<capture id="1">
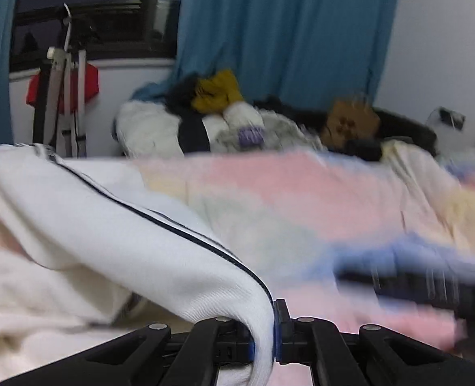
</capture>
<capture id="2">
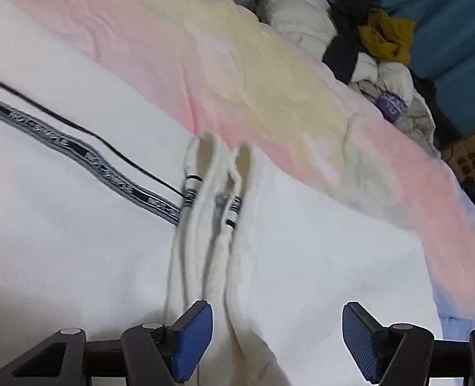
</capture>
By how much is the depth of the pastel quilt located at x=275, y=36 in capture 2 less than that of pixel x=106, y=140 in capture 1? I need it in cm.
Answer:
101 cm
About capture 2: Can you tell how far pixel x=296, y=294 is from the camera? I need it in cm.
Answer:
approximately 23 cm
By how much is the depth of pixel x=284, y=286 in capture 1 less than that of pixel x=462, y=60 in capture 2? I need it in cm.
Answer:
109 cm
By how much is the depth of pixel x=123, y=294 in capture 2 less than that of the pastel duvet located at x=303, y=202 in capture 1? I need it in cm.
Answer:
44 cm
